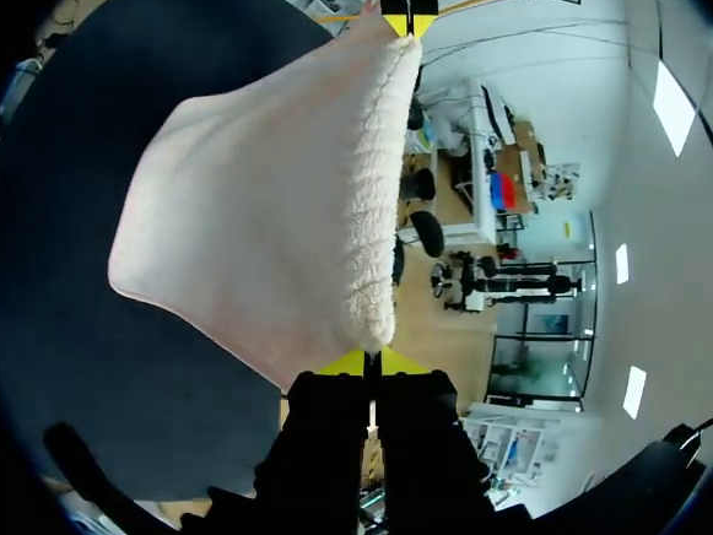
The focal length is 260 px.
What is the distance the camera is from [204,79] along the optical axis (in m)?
0.310

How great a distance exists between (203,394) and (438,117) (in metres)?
2.762

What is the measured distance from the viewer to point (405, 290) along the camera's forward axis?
2.105m

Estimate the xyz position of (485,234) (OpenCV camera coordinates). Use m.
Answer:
(0.854, -0.214, 1.560)

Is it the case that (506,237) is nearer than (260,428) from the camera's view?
No

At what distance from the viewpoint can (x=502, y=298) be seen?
2.523 meters

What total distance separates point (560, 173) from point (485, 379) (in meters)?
3.746

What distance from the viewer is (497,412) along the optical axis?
10.010 feet

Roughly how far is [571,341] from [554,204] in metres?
2.513

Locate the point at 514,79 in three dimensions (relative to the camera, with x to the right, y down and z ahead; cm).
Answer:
(148.4, -181.4, 163.1)

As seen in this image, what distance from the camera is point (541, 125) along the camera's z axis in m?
2.068

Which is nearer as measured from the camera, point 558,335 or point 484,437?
point 484,437

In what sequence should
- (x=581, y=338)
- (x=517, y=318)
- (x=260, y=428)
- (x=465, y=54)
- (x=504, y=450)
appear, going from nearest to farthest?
(x=260, y=428) → (x=465, y=54) → (x=504, y=450) → (x=581, y=338) → (x=517, y=318)

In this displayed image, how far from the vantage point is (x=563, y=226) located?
3.717 m

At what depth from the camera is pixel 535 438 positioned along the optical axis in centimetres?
227.6

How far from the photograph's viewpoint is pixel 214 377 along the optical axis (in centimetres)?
35.9

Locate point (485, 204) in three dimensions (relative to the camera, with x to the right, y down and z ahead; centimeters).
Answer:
(87.7, -43.2, 157.4)

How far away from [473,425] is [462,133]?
386.2 centimetres

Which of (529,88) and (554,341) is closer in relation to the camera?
(529,88)

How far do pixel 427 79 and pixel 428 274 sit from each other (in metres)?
1.969

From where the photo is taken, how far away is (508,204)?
1.627 metres

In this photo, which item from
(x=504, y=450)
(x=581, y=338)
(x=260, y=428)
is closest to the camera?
(x=260, y=428)

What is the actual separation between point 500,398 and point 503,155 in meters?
4.097
